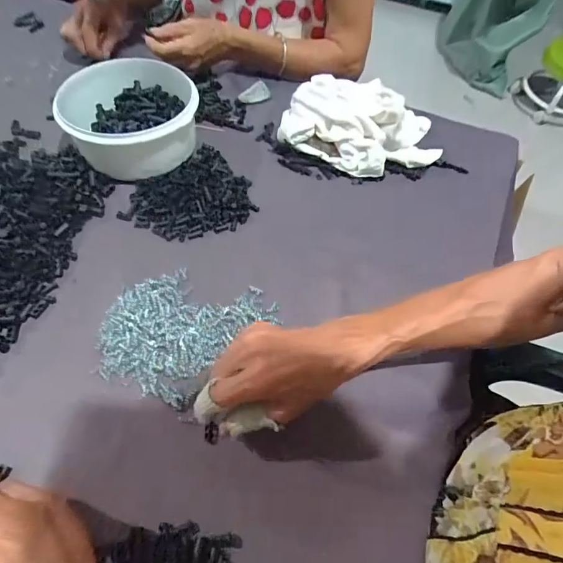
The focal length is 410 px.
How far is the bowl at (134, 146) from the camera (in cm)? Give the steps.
Endpoints: (52, 106), (198, 106)
True size ≈ 18.4 cm
Apparent size = 198 - 52 = 146 px
Distance from the camera = focal length * true size / apparent size = 410 * 18.4 / 146 = 51.7 cm
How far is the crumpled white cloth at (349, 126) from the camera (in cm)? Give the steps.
Endpoints: (294, 90), (439, 159)
True size ≈ 21.6 cm
Apparent size = sqrt((439 - 294)^2 + (159 - 90)^2) = 161 px
Distance from the camera = focal length * true size / apparent size = 410 * 21.6 / 161 = 55.0 cm
